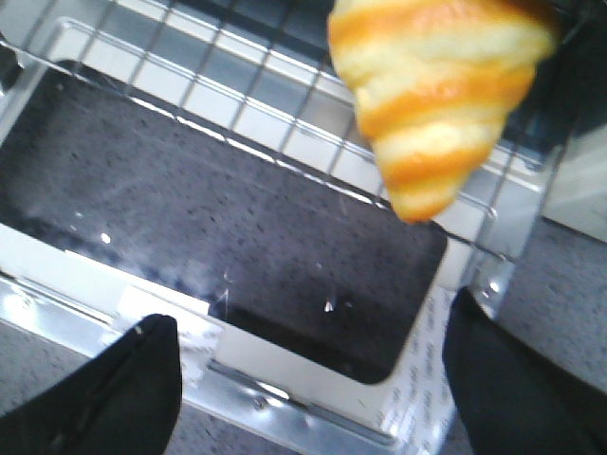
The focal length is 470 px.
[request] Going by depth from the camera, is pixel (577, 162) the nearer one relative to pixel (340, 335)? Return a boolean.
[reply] true
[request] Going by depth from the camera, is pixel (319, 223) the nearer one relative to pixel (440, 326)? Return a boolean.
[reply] false
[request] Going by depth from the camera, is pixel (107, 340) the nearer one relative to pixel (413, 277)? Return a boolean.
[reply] true
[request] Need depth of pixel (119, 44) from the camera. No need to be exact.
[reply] about 9 inches
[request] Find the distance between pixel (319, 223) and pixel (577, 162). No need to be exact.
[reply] about 5 inches
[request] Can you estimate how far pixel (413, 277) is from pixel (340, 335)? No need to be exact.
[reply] about 2 inches
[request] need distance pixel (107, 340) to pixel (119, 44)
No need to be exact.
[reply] about 6 inches
